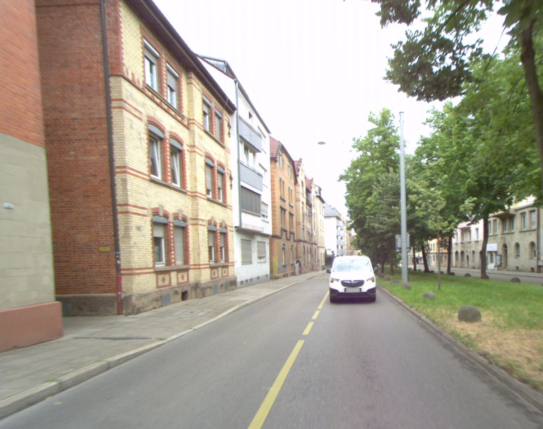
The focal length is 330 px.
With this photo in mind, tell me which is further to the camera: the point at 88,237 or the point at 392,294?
the point at 392,294

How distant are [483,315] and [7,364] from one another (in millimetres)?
9647

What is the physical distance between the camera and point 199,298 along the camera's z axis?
14846 millimetres

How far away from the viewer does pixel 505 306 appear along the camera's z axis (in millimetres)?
7522

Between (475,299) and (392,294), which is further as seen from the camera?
(392,294)

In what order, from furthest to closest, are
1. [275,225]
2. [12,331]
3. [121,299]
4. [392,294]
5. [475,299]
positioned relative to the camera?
[275,225], [392,294], [121,299], [475,299], [12,331]

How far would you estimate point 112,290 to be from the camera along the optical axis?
11.2 m

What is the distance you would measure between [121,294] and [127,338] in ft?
9.88

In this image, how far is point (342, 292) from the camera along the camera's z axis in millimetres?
11206

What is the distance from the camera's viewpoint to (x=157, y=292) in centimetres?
1228

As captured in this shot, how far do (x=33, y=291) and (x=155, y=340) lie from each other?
248cm

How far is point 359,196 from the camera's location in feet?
86.5

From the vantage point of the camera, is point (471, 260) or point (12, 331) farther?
point (471, 260)

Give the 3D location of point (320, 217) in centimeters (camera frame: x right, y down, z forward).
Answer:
(1004, 65, 6376)

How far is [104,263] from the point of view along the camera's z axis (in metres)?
11.3

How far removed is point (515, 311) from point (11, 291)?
10916 mm

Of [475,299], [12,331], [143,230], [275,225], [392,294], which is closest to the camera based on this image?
[12,331]

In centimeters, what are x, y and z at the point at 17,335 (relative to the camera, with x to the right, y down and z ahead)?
(-471, 238, 716)

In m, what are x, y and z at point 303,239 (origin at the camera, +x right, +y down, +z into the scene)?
(4.75, 3.35, 44.88)

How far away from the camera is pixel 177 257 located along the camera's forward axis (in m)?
14.3

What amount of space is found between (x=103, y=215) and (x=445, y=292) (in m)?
11.6

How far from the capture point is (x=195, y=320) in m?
10.3

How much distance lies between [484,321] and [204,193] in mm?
12920
